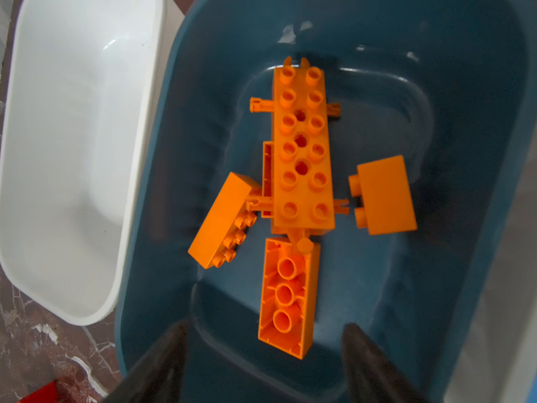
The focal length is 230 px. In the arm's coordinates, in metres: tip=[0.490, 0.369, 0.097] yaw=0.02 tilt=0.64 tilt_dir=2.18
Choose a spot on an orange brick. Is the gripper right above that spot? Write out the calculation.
Orange brick: at (290, 270)
Spot straight below the gripper: (291, 291)
Offset right in the picture ≈ -0.002 m
Offset up in the picture ≈ 0.011 m
Picture right, in the arm's axes = (cos(yaw), sin(yaw)) = (cos(0.02), sin(0.02)) = (1.000, 0.020)
Picture up, in the arm's axes = (-sin(yaw), cos(yaw)) = (-0.020, 1.000)
Move = offset right × picture right + offset up × picture up = -0.002 × (1.000, 0.020) + 0.011 × (-0.020, 1.000) = (-0.002, 0.011) m
New position = tip + move = (0.490, 0.369) + (-0.002, 0.011) = (0.488, 0.380) m
Length of the move = √((-0.002)² + 0.011²) = 0.011 m
Lined up (within 0.02 m)? 0.011 < 0.02, so yes
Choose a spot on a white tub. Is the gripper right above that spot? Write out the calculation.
White tub: at (91, 51)
Spot straight below the gripper: (291, 291)
Offset right in the picture ≈ -0.205 m
Offset up in the picture ≈ 0.203 m
Picture right, in the arm's axes = (cos(yaw), sin(yaw)) = (cos(0.02), sin(0.02)) = (1.000, 0.020)
Picture up, in the arm's axes = (-sin(yaw), cos(yaw)) = (-0.020, 1.000)
Move = offset right × picture right + offset up × picture up = -0.205 × (1.000, 0.020) + 0.203 × (-0.020, 1.000) = (-0.209, 0.199) m
New position = tip + move = (0.490, 0.369) + (-0.209, 0.199) = (0.281, 0.568) m
Length of the move = √((-0.209)² + 0.199²) = 0.289 m
Lined up (within 0.02 m)? 0.289 ≥ 0.02, so no
